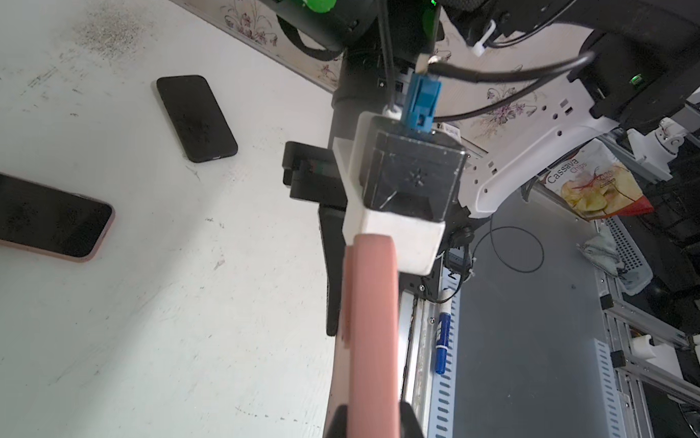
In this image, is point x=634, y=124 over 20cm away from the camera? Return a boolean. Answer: True
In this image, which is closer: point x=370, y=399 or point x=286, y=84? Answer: point x=370, y=399
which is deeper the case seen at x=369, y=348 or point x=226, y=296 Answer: point x=226, y=296
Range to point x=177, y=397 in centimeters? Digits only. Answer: 39
